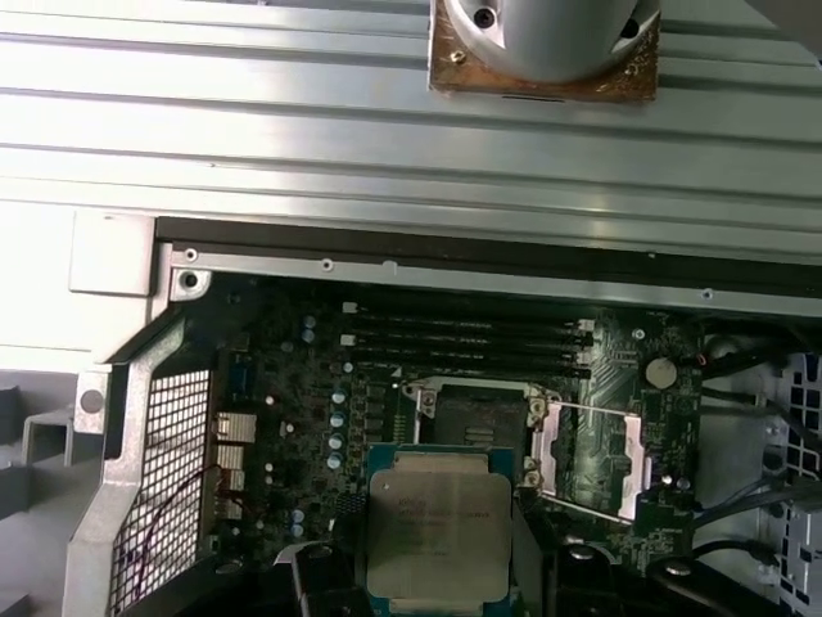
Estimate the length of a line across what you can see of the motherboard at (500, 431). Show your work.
Physical size ≈ 30.4 cm
Endpoints: (214, 420), (697, 439)
Size in the image = sqrt((697 - 214)^2 + (439 - 420)^2) = 483 px
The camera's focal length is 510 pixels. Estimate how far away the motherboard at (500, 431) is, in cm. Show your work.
Distance from the camera = focal length * physical size / size in the image = 510 * 30.4 / 483 = 32.1 cm
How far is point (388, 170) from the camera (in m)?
0.359
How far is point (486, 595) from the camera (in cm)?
15.0
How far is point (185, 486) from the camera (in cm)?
26.6
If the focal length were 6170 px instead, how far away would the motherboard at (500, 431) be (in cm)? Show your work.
Distance from the camera = focal length * physical size / size in the image = 6170 * 30.4 / 483 = 388.3 cm
